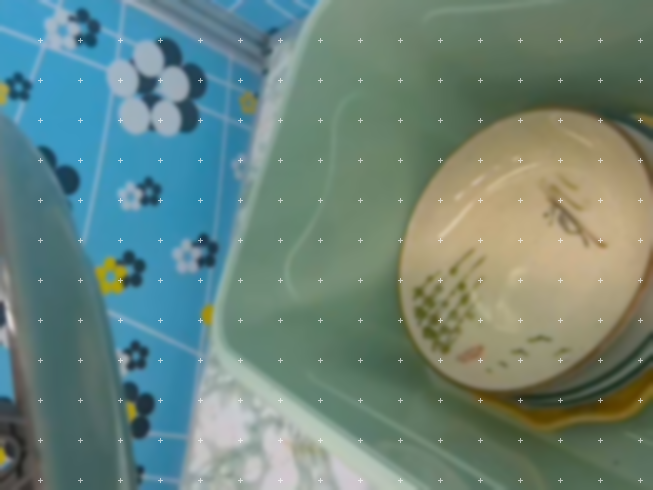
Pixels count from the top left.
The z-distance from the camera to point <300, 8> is 0.854 m.
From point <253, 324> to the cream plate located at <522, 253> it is 0.181 m.
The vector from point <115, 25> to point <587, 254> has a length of 0.627 m.
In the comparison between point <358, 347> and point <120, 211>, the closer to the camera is point <358, 347>.
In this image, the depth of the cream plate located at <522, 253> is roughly 0.452 m.
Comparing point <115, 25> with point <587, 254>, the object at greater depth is point <115, 25>.
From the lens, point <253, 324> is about 0.449 m away.
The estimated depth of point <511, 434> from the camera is 0.436 m.
